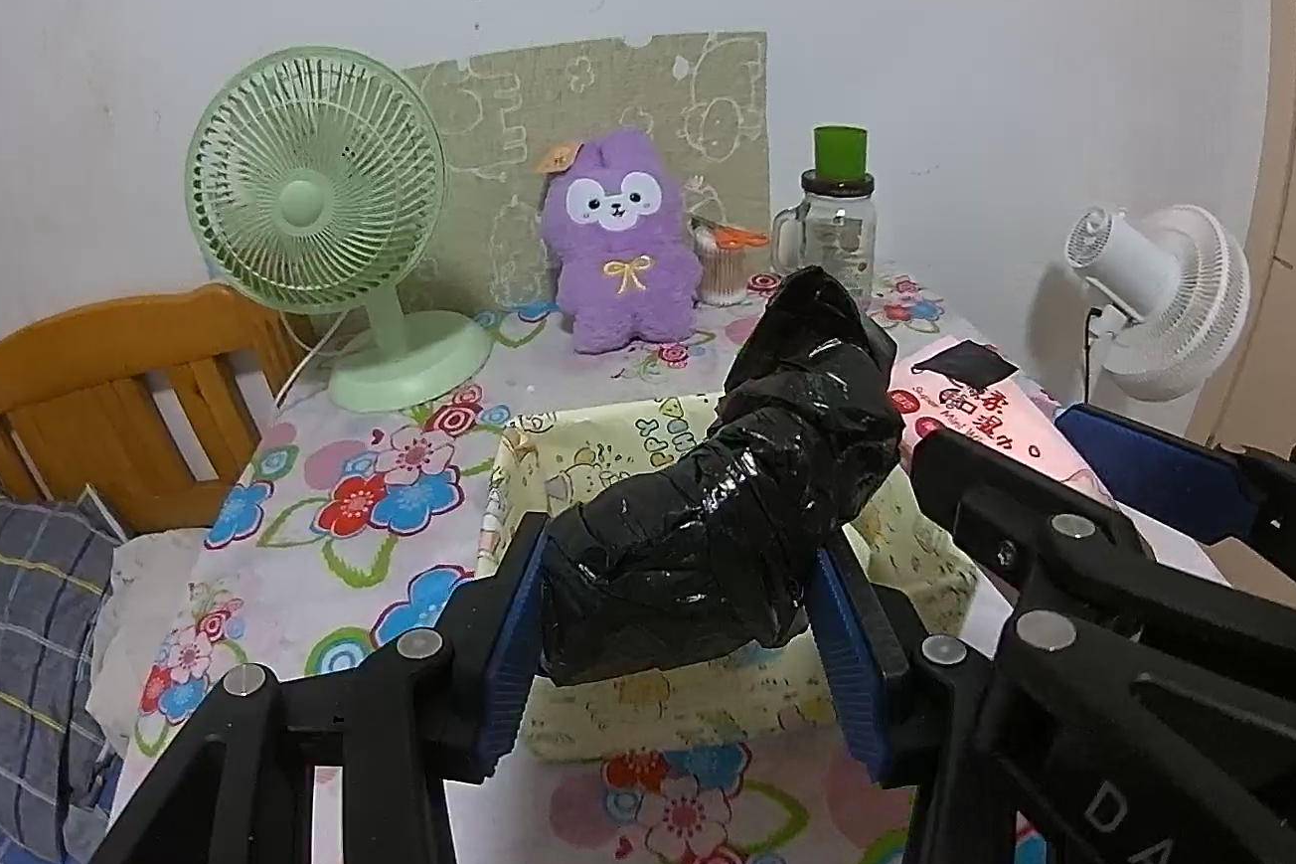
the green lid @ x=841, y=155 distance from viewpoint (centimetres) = 52.9
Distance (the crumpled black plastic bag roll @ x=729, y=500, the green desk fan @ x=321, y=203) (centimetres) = 40.1
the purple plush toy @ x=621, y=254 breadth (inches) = 5.3
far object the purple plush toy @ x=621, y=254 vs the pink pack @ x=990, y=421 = purple plush toy
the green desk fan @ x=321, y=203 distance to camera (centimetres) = 37.0
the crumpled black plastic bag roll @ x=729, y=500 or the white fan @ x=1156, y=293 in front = crumpled black plastic bag roll
